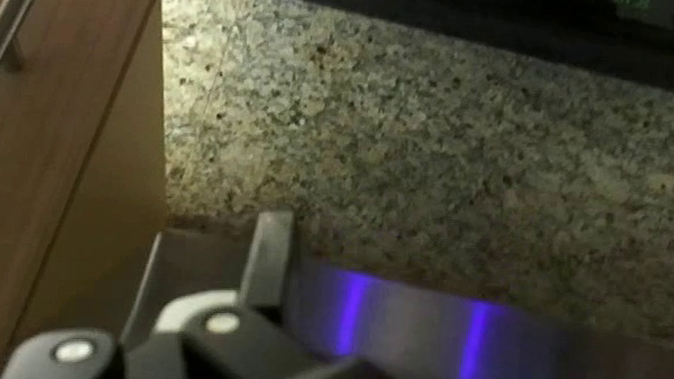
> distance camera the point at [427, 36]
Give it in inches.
It's 33 in away.
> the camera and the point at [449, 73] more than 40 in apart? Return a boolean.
false
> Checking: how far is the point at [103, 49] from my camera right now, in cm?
It's roughly 43 cm from the lens.
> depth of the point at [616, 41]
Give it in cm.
The camera is 79 cm from the point at [616, 41].
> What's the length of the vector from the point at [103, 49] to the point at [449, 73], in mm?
Approximately 465 mm.
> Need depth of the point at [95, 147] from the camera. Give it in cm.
Its depth is about 41 cm.
